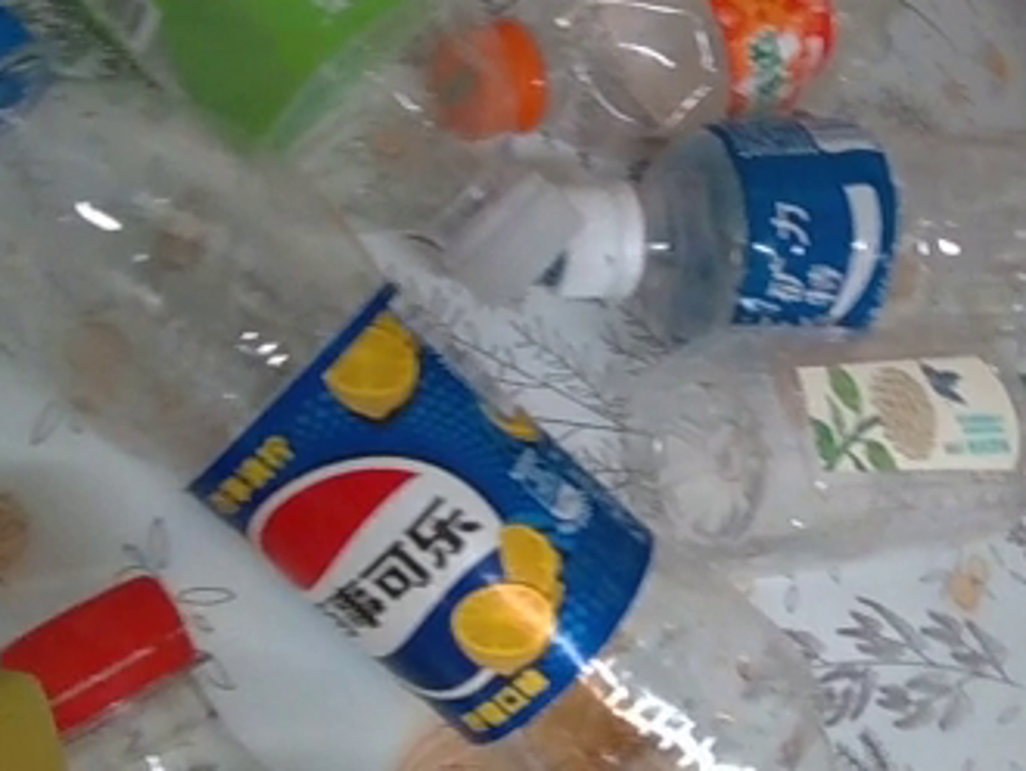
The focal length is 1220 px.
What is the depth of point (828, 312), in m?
0.322
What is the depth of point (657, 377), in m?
0.313
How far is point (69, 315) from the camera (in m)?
0.210
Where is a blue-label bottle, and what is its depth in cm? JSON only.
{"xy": [424, 545], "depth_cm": 22.0}
